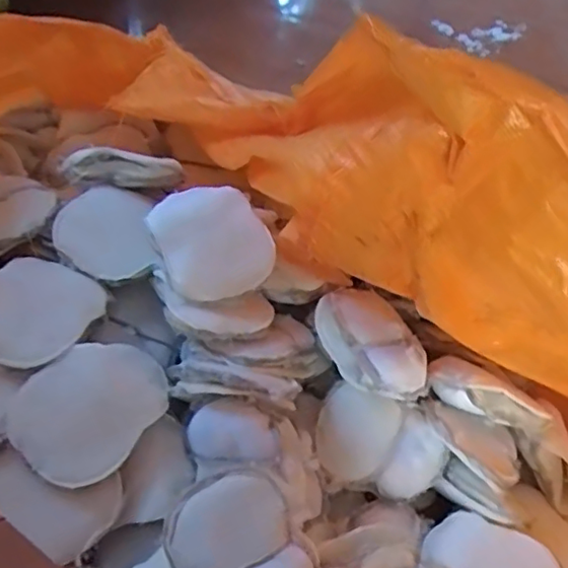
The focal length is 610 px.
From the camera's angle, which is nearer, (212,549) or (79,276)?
(212,549)

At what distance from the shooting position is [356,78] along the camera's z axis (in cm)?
62.8

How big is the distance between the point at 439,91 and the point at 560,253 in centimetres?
17.6

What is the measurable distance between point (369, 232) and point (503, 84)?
0.750 feet

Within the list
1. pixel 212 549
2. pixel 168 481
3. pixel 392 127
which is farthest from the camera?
pixel 168 481

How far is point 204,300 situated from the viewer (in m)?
0.786

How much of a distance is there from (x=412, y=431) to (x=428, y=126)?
1.486 feet

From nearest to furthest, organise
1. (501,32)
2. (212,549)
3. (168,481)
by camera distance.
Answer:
1. (212,549)
2. (168,481)
3. (501,32)

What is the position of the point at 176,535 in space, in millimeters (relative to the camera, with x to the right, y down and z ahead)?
(-114, 269, 661)

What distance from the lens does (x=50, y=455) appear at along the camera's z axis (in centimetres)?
70.2

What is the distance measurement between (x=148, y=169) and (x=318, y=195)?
1.263ft

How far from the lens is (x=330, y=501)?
80.8 cm

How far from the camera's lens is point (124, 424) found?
0.734 metres

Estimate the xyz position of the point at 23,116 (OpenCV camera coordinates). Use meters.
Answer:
(-0.419, -0.271, 1.012)

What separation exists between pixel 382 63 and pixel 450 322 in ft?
0.999

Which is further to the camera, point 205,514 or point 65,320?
point 65,320

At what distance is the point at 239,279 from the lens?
0.796 m

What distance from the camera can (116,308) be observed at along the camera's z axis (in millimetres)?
819

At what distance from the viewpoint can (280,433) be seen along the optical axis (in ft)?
2.390

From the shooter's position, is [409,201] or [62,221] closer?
[409,201]

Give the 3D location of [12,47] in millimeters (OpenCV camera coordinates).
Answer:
(-370, -324, 859)

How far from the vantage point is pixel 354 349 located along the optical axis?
795mm

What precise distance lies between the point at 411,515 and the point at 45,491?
18.26 inches
